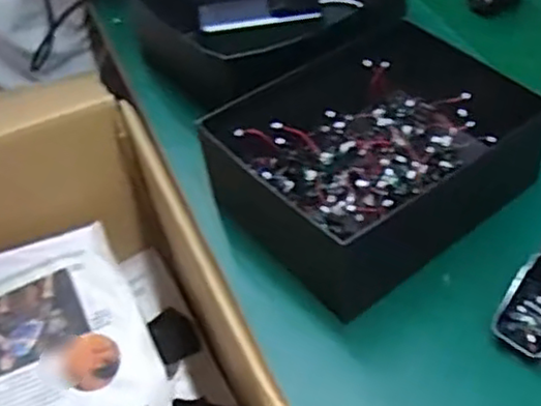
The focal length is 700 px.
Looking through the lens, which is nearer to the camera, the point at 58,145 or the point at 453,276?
the point at 453,276

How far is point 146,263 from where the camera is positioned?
0.752 metres

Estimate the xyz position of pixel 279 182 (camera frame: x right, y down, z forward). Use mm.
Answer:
(9, -17, 592)

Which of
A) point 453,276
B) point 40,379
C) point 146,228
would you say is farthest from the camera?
point 146,228

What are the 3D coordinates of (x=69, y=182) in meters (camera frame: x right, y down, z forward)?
(-0.191, -0.019, 0.713)

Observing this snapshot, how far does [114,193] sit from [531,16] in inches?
19.66

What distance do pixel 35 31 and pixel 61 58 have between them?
0.161ft

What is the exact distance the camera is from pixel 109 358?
2.075 ft

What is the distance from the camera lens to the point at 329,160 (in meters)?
0.599

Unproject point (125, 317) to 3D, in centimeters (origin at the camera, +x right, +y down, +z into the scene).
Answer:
(-12.6, 10.1, 64.8)

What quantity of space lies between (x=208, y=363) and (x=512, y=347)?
1.070ft

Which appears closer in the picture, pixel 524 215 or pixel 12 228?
pixel 524 215

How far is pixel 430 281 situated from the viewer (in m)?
0.547

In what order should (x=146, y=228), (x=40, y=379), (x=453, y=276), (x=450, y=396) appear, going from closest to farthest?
(x=450, y=396) < (x=453, y=276) < (x=40, y=379) < (x=146, y=228)

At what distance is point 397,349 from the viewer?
0.521 meters

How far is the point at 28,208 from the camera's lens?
0.754 meters

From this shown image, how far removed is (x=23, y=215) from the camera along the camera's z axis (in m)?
0.771

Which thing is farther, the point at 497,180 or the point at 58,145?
the point at 58,145

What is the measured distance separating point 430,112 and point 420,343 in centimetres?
22.6

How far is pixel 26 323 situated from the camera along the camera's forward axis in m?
0.643

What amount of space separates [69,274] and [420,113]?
350 millimetres

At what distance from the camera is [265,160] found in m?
0.604
